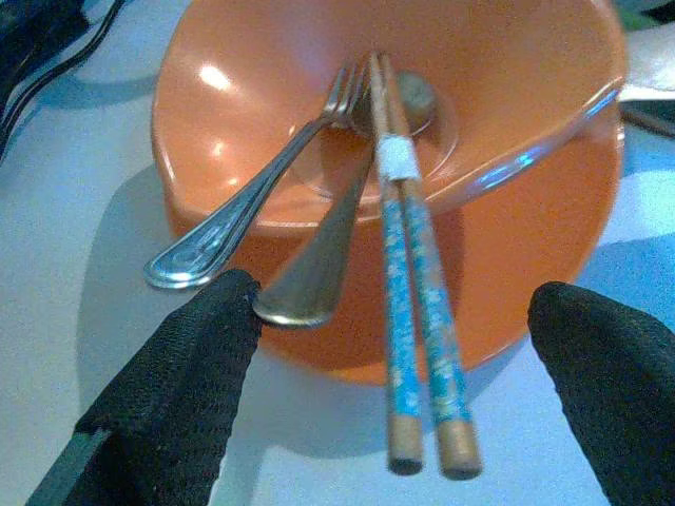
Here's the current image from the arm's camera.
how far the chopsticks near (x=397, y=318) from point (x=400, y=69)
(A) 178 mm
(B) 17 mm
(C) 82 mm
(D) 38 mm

A

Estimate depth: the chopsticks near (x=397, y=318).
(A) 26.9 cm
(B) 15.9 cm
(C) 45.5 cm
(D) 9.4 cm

D

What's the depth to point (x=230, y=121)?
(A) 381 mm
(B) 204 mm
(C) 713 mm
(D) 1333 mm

B

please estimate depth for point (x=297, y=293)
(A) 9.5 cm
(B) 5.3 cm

A

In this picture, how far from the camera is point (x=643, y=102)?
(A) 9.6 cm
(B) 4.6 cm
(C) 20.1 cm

C

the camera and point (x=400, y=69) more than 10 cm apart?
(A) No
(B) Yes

B

